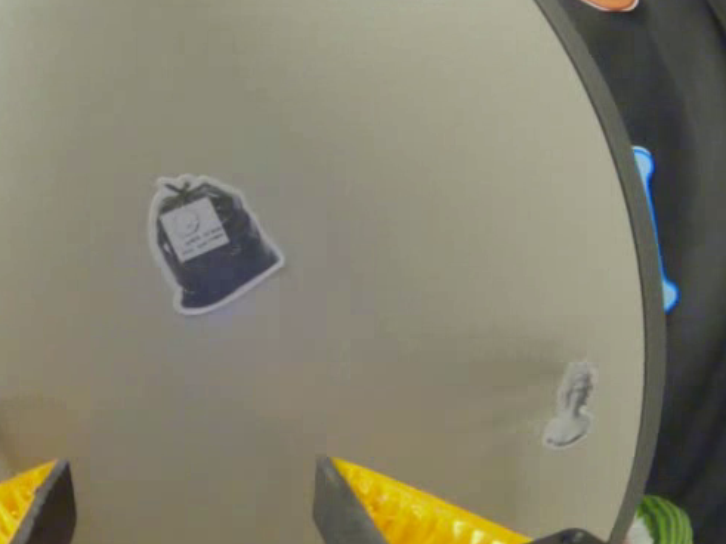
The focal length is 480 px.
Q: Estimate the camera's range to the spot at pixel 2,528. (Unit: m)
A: 0.079 m
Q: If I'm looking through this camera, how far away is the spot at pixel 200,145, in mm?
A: 183 mm
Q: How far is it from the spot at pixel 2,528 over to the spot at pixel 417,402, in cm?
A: 16.1 cm
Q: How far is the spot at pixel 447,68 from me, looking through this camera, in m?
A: 0.212 m
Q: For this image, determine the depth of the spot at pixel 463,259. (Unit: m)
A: 0.206 m
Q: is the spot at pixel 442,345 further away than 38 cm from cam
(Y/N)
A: N
